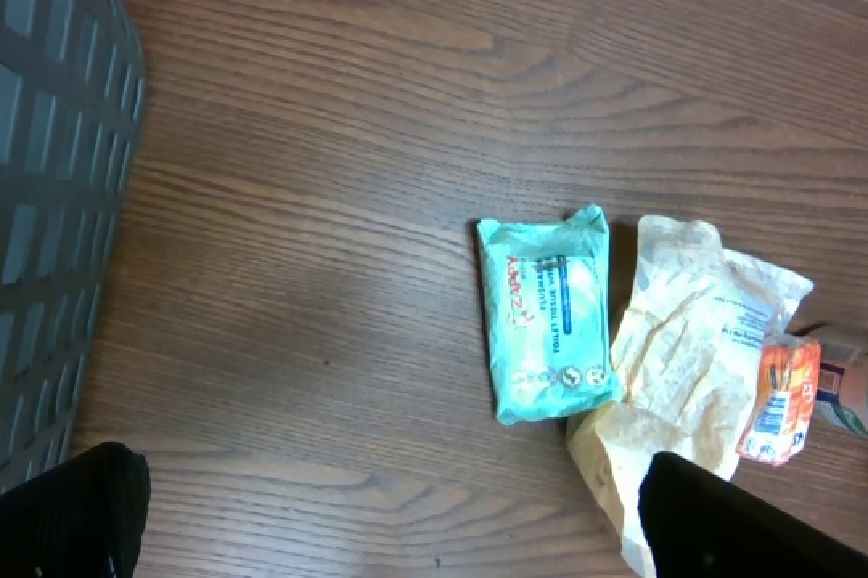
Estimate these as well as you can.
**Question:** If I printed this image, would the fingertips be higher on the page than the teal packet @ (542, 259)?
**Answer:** no

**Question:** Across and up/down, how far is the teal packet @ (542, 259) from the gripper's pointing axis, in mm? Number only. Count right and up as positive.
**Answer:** (+89, -46)

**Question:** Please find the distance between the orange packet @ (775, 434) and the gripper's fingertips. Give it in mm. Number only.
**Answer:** 319

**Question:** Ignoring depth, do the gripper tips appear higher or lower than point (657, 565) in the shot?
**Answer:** higher

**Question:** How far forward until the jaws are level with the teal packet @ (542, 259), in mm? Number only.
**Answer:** 212

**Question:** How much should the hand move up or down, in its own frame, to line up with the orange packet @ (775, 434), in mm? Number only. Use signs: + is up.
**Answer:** -141

